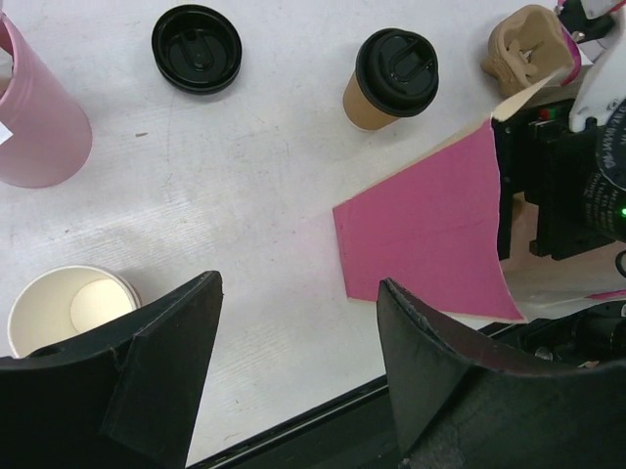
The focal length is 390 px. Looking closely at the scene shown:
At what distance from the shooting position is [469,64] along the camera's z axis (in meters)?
0.516

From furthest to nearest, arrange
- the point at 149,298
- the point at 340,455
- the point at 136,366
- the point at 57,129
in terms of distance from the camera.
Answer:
the point at 340,455 > the point at 149,298 > the point at 57,129 > the point at 136,366

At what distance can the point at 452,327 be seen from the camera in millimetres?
92

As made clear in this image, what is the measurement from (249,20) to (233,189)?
0.658ft

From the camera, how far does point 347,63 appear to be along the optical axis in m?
0.471

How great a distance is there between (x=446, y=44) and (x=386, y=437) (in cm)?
50.6

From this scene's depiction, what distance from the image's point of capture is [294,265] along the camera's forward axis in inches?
17.17

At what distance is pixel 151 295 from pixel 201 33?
28.3 centimetres

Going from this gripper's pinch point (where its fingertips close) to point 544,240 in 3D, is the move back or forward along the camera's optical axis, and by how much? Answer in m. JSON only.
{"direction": "forward", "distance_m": 0.087}

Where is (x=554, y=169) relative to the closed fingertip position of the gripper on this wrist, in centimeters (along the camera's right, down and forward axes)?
(14.3, -5.6, 6.6)

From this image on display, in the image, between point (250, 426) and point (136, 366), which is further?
point (250, 426)

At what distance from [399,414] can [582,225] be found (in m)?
0.189

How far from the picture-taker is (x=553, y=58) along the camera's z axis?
497 millimetres

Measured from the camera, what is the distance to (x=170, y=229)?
40.5 centimetres

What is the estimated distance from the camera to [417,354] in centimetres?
9.2

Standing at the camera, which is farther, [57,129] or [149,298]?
[149,298]

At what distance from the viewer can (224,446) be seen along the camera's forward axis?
40.3 cm

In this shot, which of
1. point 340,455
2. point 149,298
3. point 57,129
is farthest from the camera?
point 340,455

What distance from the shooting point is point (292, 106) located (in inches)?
17.67

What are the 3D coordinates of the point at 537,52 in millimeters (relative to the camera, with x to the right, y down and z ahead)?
(301, -248, 505)

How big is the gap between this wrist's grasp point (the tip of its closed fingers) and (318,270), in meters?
0.294

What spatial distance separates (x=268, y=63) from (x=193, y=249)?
0.760ft

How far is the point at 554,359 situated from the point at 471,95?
375 millimetres

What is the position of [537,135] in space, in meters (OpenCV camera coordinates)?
(0.128, -0.059, 0.215)

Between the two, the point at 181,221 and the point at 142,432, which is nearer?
the point at 142,432

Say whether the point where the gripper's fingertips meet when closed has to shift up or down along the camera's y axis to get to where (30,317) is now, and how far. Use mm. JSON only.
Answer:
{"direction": "down", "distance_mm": 43}

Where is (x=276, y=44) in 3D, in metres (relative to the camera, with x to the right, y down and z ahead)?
(-0.041, -0.229, 0.449)
